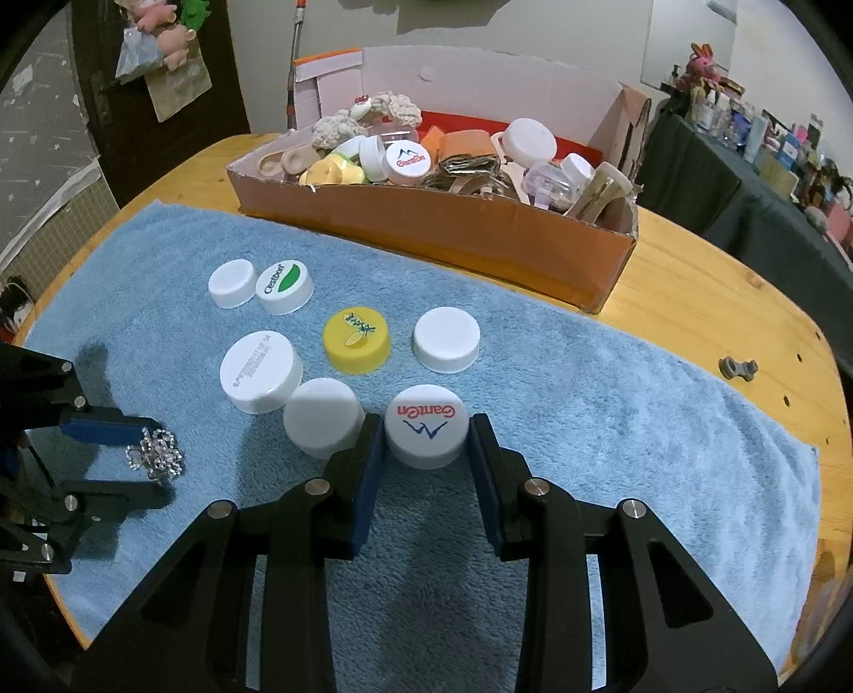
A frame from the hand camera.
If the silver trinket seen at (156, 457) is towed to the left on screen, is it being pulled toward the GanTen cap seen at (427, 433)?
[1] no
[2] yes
[1] no
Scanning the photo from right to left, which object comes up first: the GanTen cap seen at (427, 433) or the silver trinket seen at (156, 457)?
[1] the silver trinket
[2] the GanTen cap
[2] the GanTen cap
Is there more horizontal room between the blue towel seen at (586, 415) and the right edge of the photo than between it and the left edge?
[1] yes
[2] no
[2] no
